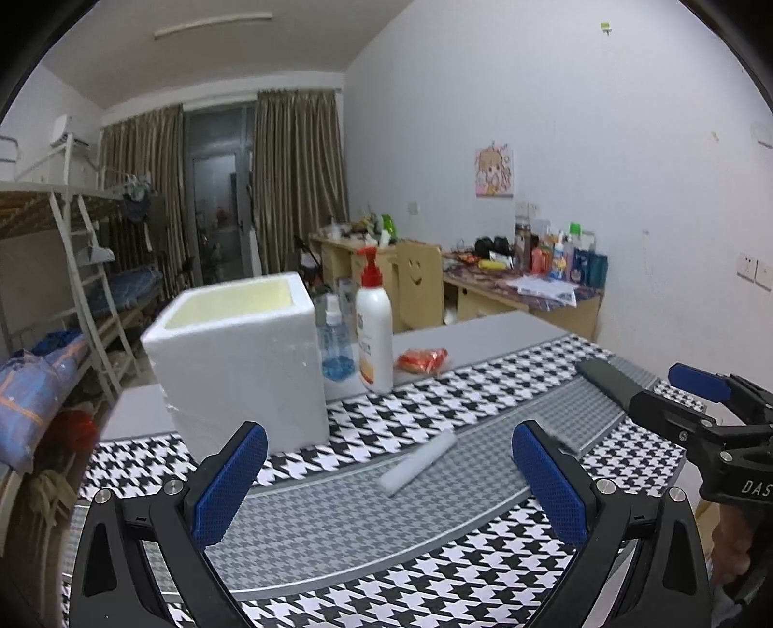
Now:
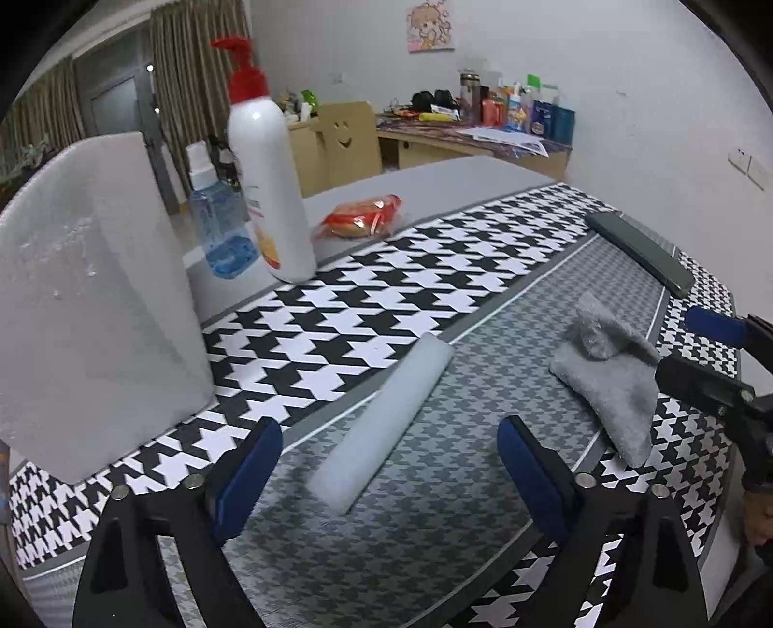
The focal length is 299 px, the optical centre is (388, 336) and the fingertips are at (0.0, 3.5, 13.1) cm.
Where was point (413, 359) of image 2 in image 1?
[436, 440]
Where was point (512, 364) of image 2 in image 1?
[488, 450]
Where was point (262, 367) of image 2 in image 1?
[357, 432]
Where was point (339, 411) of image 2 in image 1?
[396, 457]
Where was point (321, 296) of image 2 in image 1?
[393, 404]
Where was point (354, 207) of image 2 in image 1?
[419, 353]
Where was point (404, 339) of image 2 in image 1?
[434, 431]
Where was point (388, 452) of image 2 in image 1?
[416, 474]
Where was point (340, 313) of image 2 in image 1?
[403, 414]
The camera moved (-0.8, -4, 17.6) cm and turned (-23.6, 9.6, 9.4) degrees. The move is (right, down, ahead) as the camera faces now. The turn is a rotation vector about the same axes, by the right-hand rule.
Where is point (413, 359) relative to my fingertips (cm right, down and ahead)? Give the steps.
Match in image 1: (436, 440)
Lens distortion: too large to triangulate
Estimated depth ≈ 16.1 cm
Right of the camera = (x - centre x) · depth / focal length = (413 - 388) · 16.1 / 299 = 1.3 cm
Down from the camera = (y - centre y) · depth / focal length = (359 - 336) · 16.1 / 299 = 1.2 cm
From the fingertips = (right, down, depth) - fingertips = (1.3, 1.2, 16.1) - (0.0, 3.5, 13.1) = (1.3, -2.3, 3.0) cm
Between the fingers? no
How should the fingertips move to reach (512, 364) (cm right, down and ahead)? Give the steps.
Match in image 1: (488, 450)
Lens distortion: too large to triangulate
Estimated depth ≈ 16.7 cm
Right of the camera ≈ 7.4 cm
Down from the camera ≈ 1.7 cm
From the fingertips = (right, down, depth) - fingertips = (7.4, 1.7, 16.7) - (0.0, 3.5, 13.1) = (7.4, -1.8, 3.6) cm
Between the fingers? no
